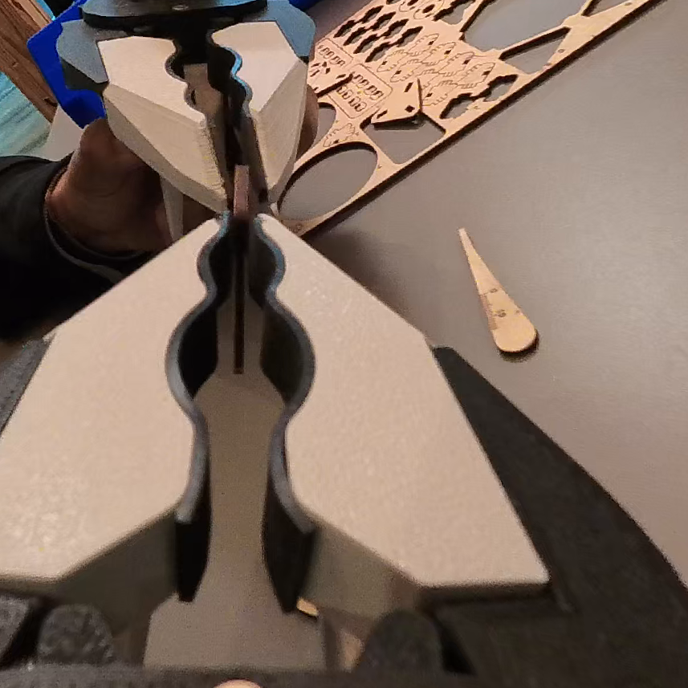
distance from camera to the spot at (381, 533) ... 7.2 cm.
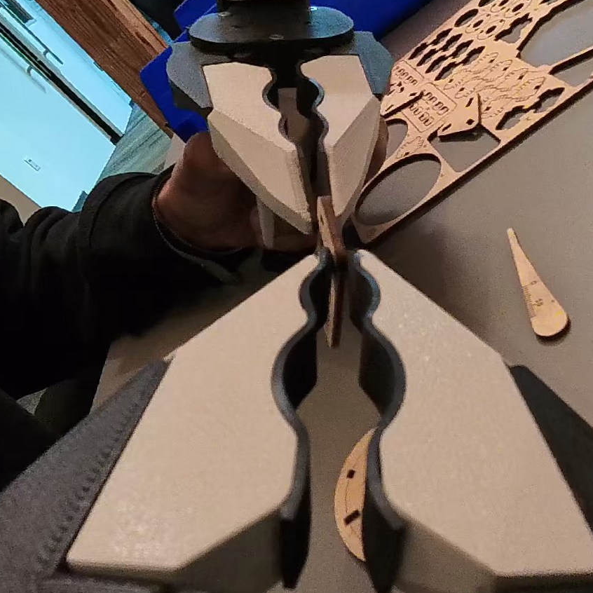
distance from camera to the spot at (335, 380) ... 24.0 cm.
